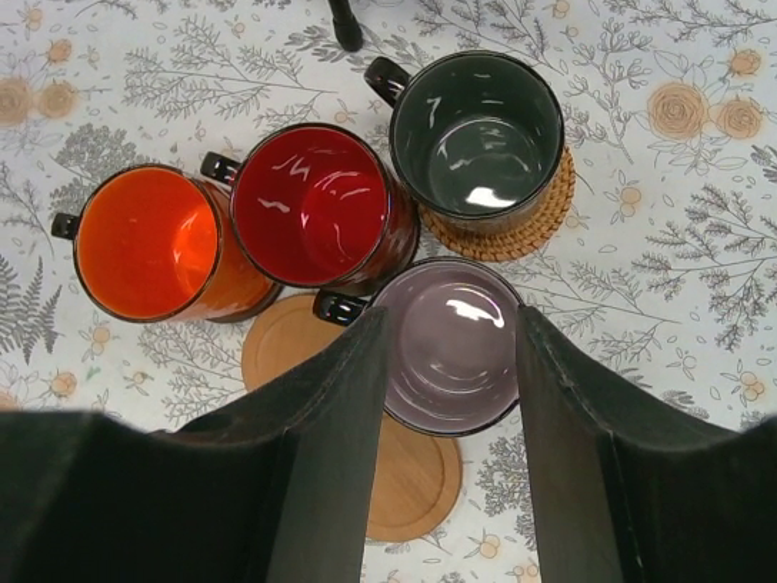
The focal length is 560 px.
If the column index for the dark green cup @ (x=477, y=129) were accidentally copied from the red cup @ (x=324, y=217), would it be too large or too small, with columns numbered left to right?
Too small
Seen from the camera, does reaching the dark green cup @ (x=477, y=129) from its left put the hand between the red cup @ (x=324, y=217) and the dark green cup @ (x=477, y=129)?
Yes
Trimming the image upward from its lower edge, which of the dark green cup @ (x=477, y=129) or the red cup @ (x=324, y=217) is the last to be trimmed off?
The dark green cup
To tow the rattan coaster @ (x=509, y=246) toward the nearer side edge of the picture, do you pull it left?
No
